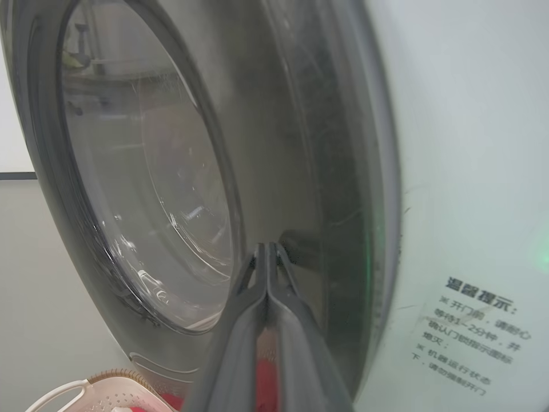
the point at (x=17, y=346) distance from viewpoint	553 millimetres
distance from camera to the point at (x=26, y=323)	596 millimetres
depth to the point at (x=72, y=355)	549 millimetres
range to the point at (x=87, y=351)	555 millimetres
